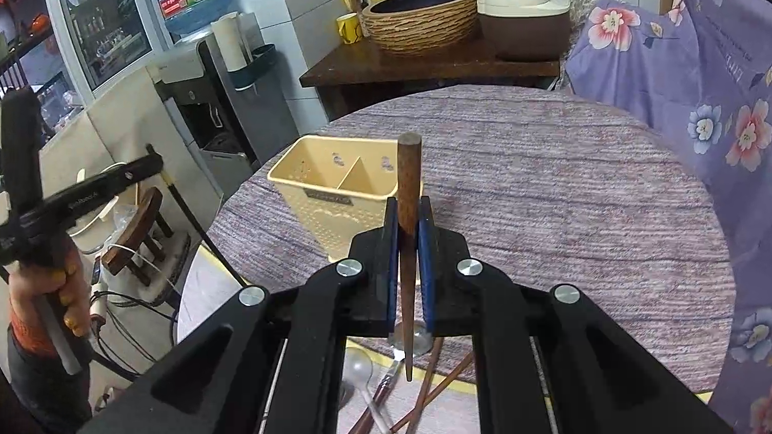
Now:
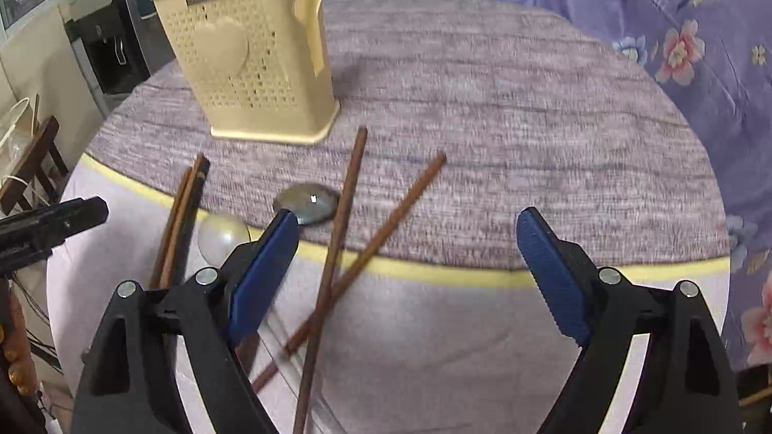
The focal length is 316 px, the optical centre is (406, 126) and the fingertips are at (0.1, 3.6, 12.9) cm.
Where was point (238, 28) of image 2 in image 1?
[356, 223]
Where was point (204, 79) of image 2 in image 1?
[324, 235]
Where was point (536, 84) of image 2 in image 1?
[602, 225]
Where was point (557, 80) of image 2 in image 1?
[621, 218]
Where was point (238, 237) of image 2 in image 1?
[364, 366]
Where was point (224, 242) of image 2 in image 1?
[356, 368]
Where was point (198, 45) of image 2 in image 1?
[319, 219]
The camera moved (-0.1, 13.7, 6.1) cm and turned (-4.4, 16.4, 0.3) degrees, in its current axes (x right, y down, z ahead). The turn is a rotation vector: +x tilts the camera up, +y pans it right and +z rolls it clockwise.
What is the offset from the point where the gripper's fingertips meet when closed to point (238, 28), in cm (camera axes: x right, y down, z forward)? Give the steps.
Same point in image 1: (356, 223)
Lens distortion: too large to triangulate
Estimated depth ~ 19.5 cm
Right of the camera ~ -12.1 cm
Down from the camera ~ -7.0 cm
Offset = (right, down, depth) - fingertips = (-12.1, -7.0, 19.5) - (0.1, 3.6, 12.9) = (-12.2, -10.6, 6.6) cm
Is that point where the fingertips would close? no
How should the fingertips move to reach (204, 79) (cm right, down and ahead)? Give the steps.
Same point in image 1: (324, 235)
Lens distortion: too large to triangulate
Estimated depth ~ 23.3 cm
Right of the camera ~ -17.7 cm
Down from the camera ~ -4.1 cm
Offset = (right, down, depth) - fingertips = (-17.7, -4.1, 23.3) - (0.1, 3.6, 12.9) = (-17.8, -7.7, 10.4) cm
Is that point where the fingertips would close? no
